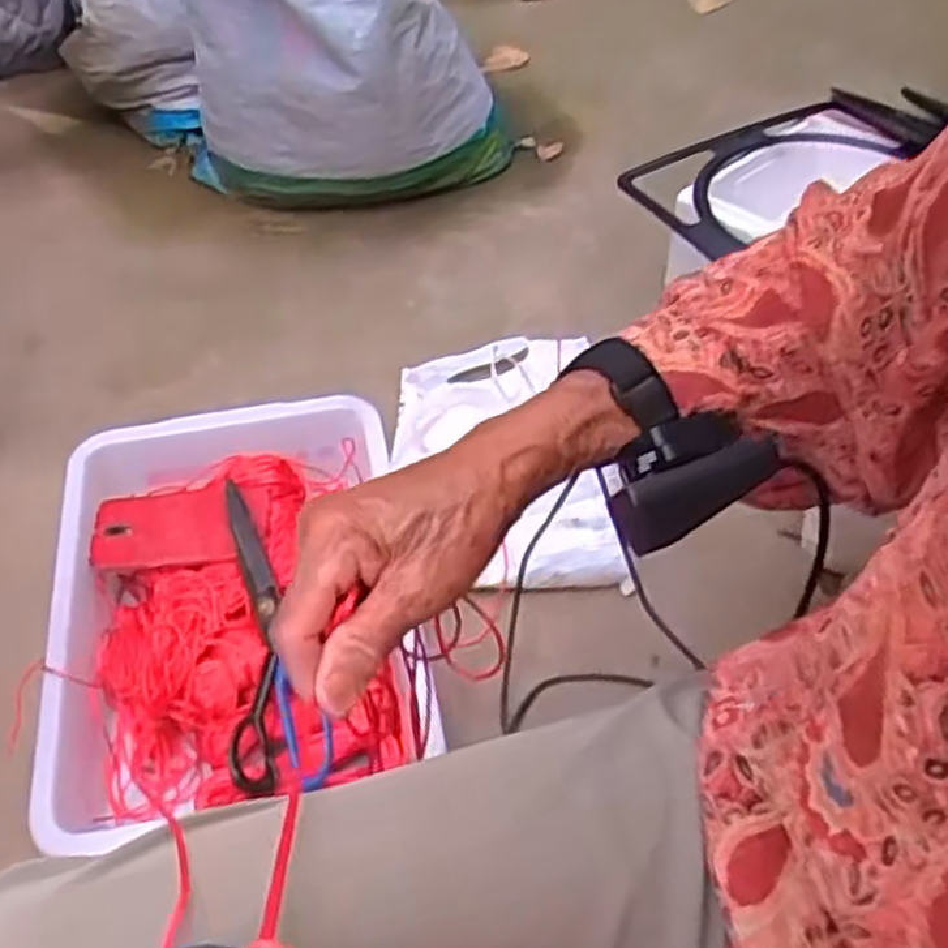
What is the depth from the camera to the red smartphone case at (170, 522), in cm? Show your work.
Edge pixels: (90, 543), (228, 520)
Real size across the line of sight ≈ 13.1 cm
Apparent size = √((228 - 90)² + (543 - 520)²) = 140 px
Focal length ≈ 1000 px
Distance = focal length × real size / apparent size = 1000 × 13.1 / 140 = 93.6 cm
